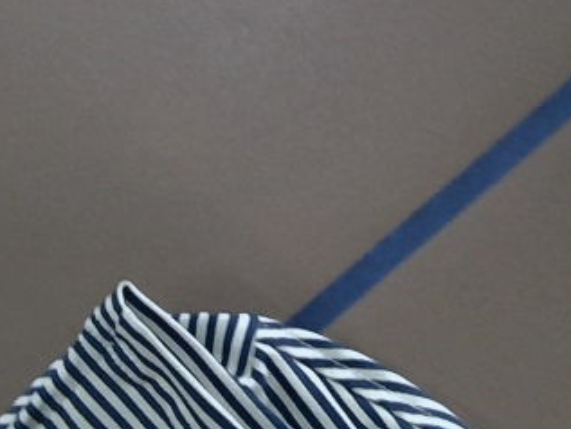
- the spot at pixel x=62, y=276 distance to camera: 11 inches.
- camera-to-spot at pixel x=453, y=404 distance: 10 inches.
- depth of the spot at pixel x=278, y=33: 11 inches.
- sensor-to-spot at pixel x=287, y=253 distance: 11 inches.
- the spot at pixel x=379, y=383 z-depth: 10 inches.
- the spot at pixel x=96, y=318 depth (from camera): 10 inches.
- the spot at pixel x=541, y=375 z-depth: 10 inches.
